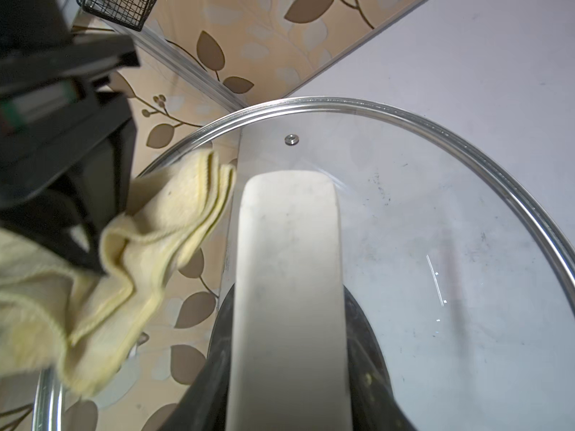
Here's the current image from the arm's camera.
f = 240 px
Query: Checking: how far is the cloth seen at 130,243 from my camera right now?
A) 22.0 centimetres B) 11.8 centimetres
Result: B)
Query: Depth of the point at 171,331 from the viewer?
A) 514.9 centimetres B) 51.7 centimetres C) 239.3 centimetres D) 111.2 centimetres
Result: B)
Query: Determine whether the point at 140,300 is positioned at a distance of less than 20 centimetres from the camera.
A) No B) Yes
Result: B)
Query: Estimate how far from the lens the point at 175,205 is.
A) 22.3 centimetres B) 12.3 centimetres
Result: B)
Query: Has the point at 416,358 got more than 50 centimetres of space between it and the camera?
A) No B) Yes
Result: A)
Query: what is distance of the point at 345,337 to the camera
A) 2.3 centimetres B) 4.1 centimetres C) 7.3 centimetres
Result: C)
